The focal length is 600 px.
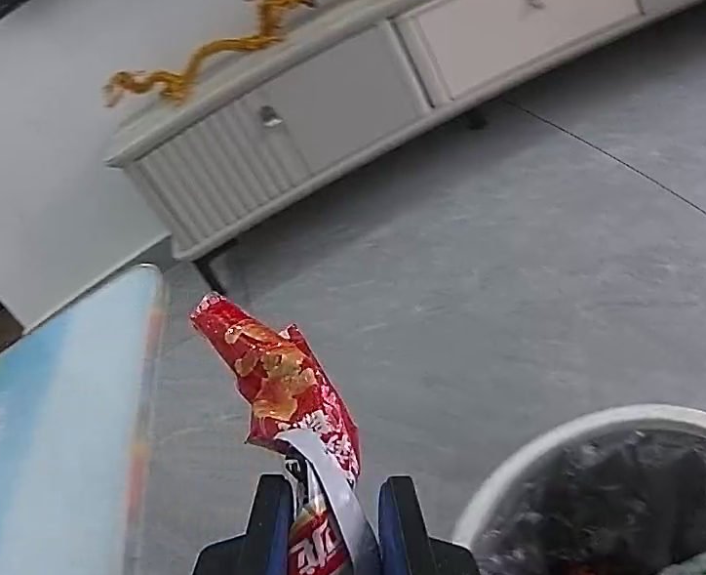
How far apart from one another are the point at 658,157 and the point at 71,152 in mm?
1343

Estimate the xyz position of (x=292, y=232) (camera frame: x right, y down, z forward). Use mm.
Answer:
(-144, -130, 1420)

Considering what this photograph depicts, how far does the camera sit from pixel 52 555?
0.246m

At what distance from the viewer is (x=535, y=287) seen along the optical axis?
3.050ft

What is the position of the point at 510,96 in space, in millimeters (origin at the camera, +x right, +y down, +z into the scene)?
(411, -504, 1482)

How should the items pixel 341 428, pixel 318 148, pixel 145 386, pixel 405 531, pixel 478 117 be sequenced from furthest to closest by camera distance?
pixel 478 117
pixel 318 148
pixel 145 386
pixel 341 428
pixel 405 531

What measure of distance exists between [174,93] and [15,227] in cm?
61.9

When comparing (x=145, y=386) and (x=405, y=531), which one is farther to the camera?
(x=145, y=386)

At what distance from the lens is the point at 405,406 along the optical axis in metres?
0.859

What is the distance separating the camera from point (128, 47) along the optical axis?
1.288m

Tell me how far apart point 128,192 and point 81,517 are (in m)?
1.348

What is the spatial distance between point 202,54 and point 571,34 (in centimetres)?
83.8

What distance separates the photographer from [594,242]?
94.8 cm

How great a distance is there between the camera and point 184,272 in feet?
5.004

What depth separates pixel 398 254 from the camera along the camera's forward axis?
1160 mm

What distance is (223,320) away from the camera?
158 millimetres

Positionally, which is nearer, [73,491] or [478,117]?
[73,491]

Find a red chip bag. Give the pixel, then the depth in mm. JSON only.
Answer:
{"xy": [291, 391], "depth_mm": 140}
